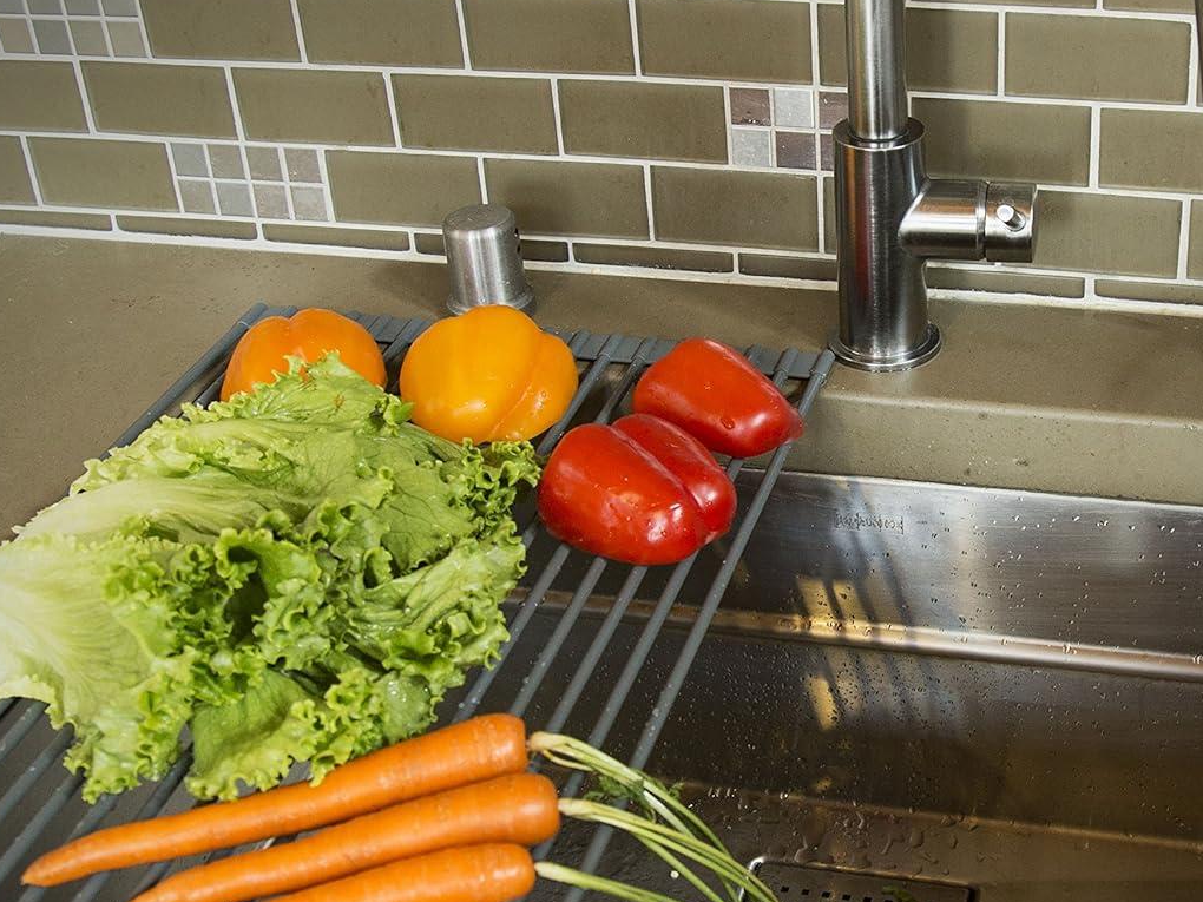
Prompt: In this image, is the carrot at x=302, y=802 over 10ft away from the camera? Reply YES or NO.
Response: NO.

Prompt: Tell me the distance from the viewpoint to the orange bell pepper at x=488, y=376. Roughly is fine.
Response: 5ft.

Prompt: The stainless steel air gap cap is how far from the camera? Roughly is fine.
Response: 5ft.

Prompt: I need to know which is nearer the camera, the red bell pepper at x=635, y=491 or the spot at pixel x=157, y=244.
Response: The red bell pepper at x=635, y=491.

